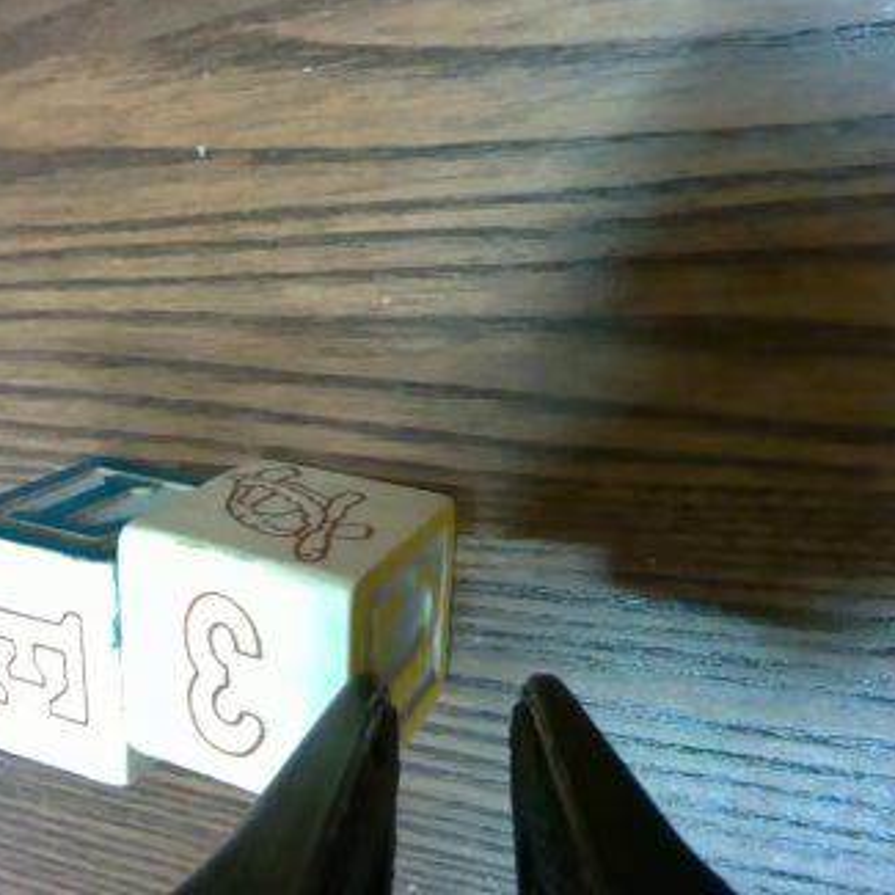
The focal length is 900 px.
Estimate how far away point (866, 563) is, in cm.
10.1
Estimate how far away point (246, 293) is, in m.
0.12
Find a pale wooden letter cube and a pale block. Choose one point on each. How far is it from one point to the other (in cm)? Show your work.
Pale wooden letter cube: pixel (287, 565), depth ≈ 9.4 cm
Pale block: pixel (26, 546), depth ≈ 10.7 cm
Gap across the image ≈ 3.4 cm
Depth gap = 10.7 - 9.4 = 1.3 cm
Distance = √(gap across the image² + depth gap²) = √(3.4² + 1.3²) = 3.6 cm
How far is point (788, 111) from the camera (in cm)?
9.4
